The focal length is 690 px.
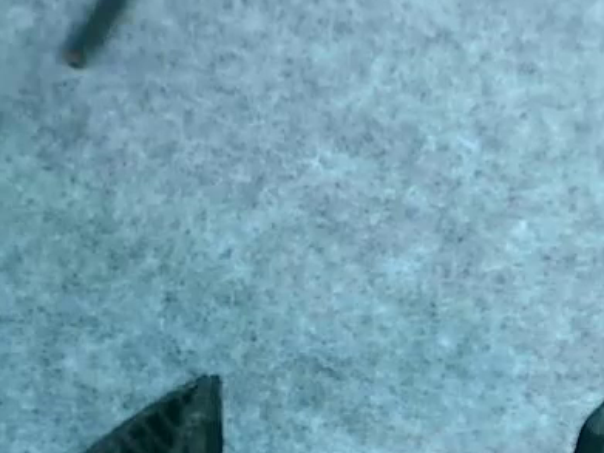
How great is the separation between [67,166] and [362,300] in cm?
6.1

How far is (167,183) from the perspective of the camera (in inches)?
5.19

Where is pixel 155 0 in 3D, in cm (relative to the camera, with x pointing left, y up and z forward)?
(2.8, 4.3, 13.7)

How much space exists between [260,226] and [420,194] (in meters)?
0.032

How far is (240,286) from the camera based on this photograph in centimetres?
13.1

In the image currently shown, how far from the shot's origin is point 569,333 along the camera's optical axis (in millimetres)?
136

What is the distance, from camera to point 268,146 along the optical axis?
0.135 metres

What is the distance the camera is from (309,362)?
13.0 cm

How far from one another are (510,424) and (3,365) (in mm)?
95

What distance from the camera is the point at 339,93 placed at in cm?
13.8

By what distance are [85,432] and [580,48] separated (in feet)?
0.399

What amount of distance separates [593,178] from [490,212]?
2.2 centimetres

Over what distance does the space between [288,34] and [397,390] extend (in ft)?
0.236

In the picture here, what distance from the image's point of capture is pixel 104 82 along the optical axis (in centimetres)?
13.3

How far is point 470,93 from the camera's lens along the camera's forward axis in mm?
141

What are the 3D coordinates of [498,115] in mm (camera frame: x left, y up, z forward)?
(-39, 22, 141)

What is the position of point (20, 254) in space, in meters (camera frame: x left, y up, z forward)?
(0.052, -0.005, 0.127)

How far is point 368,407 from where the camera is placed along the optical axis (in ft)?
0.425
